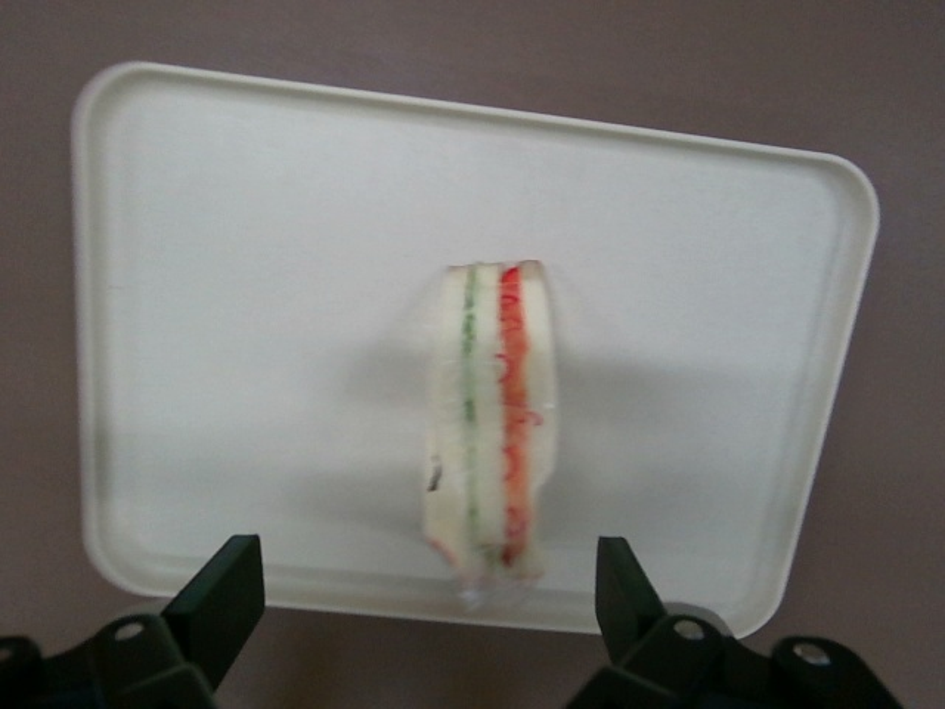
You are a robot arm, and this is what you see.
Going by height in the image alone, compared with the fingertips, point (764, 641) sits lower.
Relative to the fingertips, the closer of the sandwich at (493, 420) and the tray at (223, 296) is the sandwich.
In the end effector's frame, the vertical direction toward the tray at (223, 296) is up.
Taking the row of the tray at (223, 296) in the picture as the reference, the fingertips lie below it.
